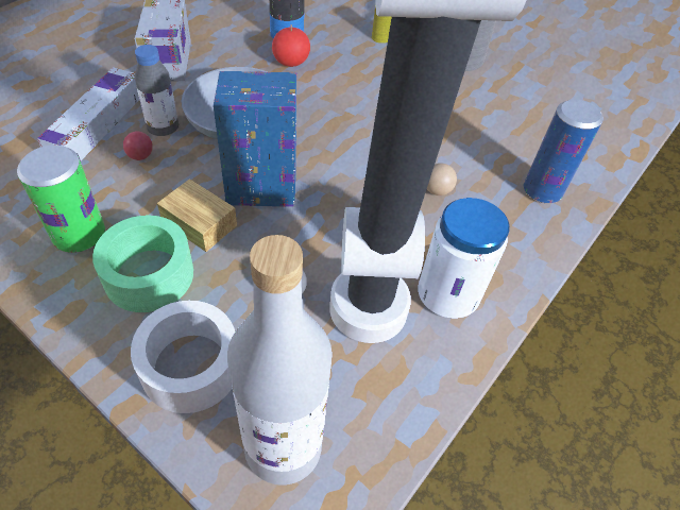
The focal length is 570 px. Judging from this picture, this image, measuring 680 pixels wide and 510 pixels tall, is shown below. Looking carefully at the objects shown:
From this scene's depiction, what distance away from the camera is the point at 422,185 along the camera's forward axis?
17.90 inches

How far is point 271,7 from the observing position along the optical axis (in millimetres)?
960

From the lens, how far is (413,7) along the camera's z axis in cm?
30.4

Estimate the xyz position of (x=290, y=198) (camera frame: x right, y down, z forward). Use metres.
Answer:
(-0.065, -0.074, 0.742)

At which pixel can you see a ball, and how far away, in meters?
(137,146), 0.764 meters

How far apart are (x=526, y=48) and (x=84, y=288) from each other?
827mm

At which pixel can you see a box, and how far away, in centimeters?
(257, 137), 66.1 centimeters

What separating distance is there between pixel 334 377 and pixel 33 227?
1.409 ft

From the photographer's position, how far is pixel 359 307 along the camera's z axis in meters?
0.618

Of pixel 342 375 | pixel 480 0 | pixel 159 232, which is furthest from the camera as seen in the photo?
pixel 159 232

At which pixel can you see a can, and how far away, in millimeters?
(62, 198), 611 millimeters

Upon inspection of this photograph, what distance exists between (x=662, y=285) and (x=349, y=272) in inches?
49.54

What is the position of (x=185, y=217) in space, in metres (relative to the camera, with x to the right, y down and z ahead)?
(-0.189, -0.046, 0.687)

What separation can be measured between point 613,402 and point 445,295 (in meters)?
0.875

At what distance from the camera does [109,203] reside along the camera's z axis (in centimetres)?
73.9

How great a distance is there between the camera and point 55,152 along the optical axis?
2.030ft

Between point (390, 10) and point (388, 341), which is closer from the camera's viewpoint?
point (390, 10)

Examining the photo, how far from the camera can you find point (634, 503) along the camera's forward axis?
3.840 feet

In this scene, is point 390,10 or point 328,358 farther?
point 328,358

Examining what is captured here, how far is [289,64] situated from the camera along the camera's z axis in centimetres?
93.1
